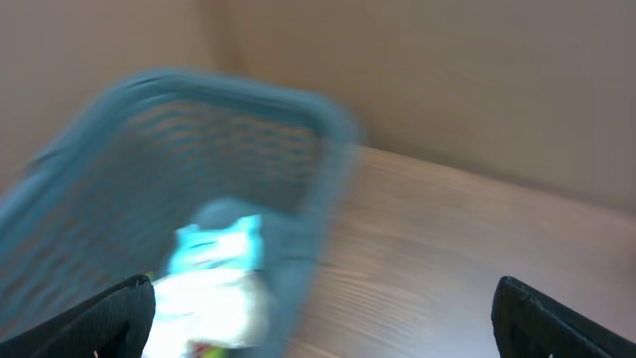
> What distance along the pointing axis separates the jaws from the grey slatted basket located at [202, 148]?
[A] 8.4 centimetres
[B] 3.9 centimetres
[C] 38.2 centimetres
[D] 17.9 centimetres
[C] 38.2 centimetres
> What direction, left or right, puts the gripper in line with the grey slatted basket?
[A] right
[B] left
[B] left
